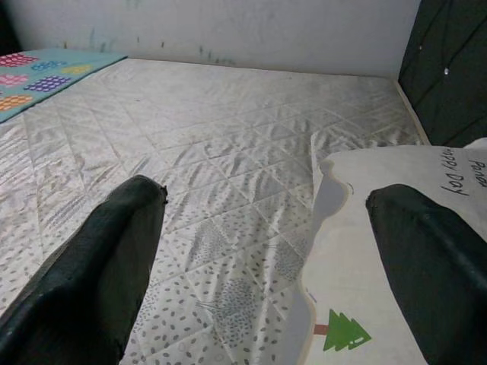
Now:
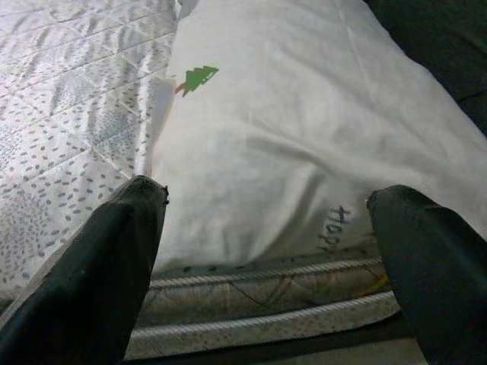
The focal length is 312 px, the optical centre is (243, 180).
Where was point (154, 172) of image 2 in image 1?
out of view
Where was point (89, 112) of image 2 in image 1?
[218, 276]
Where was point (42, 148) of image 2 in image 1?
[172, 314]
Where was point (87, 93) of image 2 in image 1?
[220, 250]
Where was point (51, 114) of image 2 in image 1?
[186, 270]
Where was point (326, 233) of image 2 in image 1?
out of view
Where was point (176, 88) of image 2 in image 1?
[316, 326]
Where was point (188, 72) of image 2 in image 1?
[331, 313]
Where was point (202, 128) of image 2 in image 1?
out of view
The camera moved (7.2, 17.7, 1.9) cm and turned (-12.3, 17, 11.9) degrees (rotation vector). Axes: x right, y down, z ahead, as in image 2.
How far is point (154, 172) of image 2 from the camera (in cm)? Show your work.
Match in image 1: out of view, so can't triangulate
Depth: about 32.2 cm
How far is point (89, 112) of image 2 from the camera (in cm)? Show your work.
Match in image 1: (218, 276)
Lens distortion: small
Without the rotation = (218, 276) rotated by (12.3, -17, -11.9) degrees = (138, 223)
Parallax in y = 223 - 112 = 111 px
Pixels from centre = 223 - 180 = 43 px
Depth = (focal length * move down - pixels from centre * move ahead) / parallax = (312 * 17.7 - 43 * 1.9) / 111 = (5522.4 - 81.7) / 111 = 5440.7 / 111 = 49.0 cm
